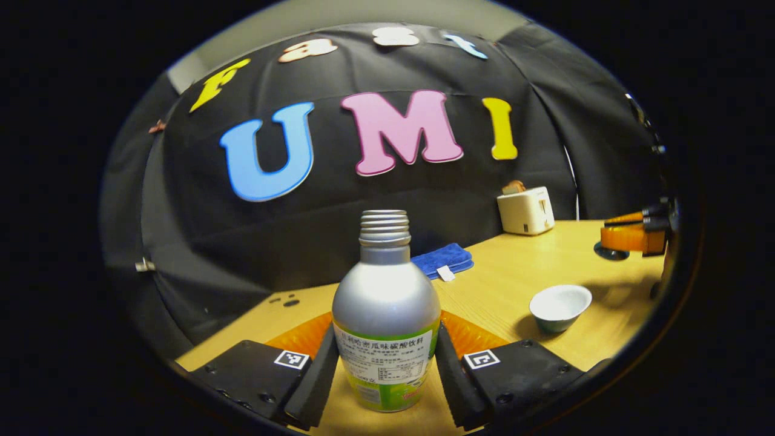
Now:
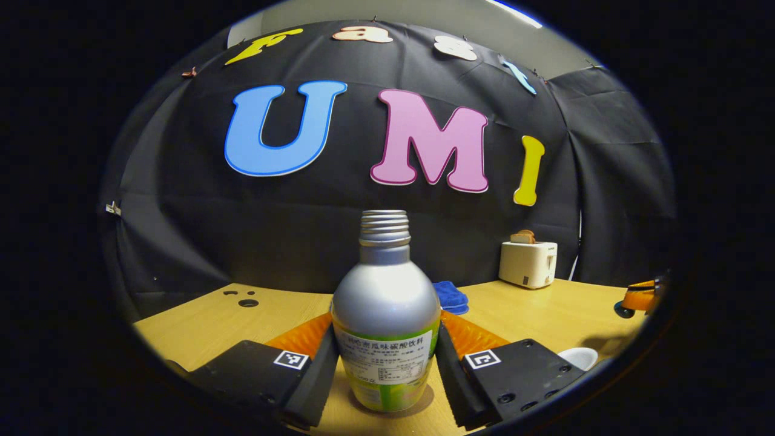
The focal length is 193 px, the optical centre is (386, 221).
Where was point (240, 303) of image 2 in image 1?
[283, 306]
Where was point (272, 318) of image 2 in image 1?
[315, 308]
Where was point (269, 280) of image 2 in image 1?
[304, 281]
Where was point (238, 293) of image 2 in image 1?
[281, 299]
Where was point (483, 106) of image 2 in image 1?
[437, 83]
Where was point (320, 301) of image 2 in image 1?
hidden
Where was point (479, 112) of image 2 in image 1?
[434, 91]
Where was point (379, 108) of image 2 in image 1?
[345, 114]
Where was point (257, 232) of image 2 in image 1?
[282, 243]
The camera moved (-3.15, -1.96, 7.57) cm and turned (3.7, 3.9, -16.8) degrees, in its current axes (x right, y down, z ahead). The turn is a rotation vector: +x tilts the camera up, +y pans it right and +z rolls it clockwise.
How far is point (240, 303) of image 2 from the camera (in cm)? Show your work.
Same point in image 1: (283, 306)
Lens distortion: too large to triangulate
Depth: about 28.9 cm
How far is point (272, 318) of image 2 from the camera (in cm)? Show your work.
Same point in image 1: (315, 308)
Lens distortion: too large to triangulate
Depth: about 26.4 cm
